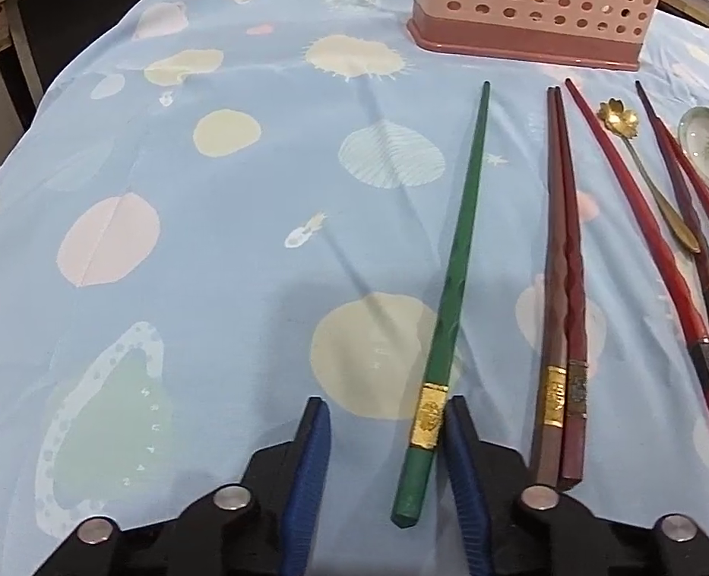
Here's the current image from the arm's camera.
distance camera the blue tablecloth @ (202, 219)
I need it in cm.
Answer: The depth is 17.4 centimetres.
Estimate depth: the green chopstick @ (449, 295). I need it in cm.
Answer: 15.5 centimetres from the camera.
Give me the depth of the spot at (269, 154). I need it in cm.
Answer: Looks like 20.0 centimetres.
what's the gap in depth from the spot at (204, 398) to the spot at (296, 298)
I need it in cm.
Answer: The spot at (296, 298) sits 2.4 centimetres further back.
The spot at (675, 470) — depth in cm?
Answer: About 11.3 centimetres.
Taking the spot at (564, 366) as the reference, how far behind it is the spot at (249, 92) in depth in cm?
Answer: 9.9 centimetres more distance.
